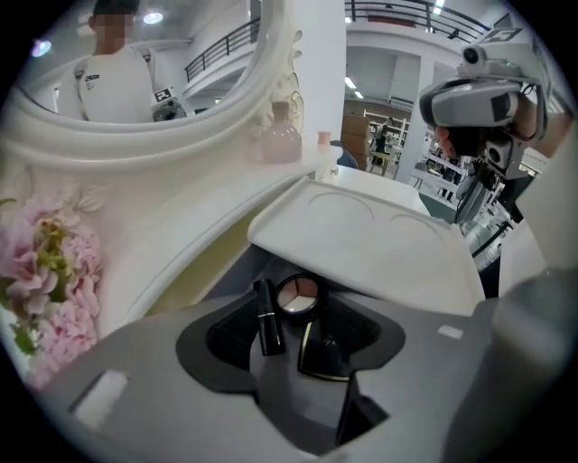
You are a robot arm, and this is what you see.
Q: depth of the spot at [264, 277]
Give it in millimetres.
A: 149 millimeters
Q: Now find how far the spot at [205, 259] is from the spot at [264, 277]. Give it in millimetres.
A: 68 millimeters
Q: Which one's nearer, the spot at [191, 176] or the spot at [312, 160]?
A: The spot at [191, 176]
Q: Which is farther out, the spot at [175, 198] or the spot at [205, 259]?
A: The spot at [175, 198]
Q: What's the camera's distance to the spot at [196, 136], in millimetres?
A: 137 millimeters
Q: Find the depth of the spot at [328, 272]. Give it in millimetres.
A: 99 millimeters
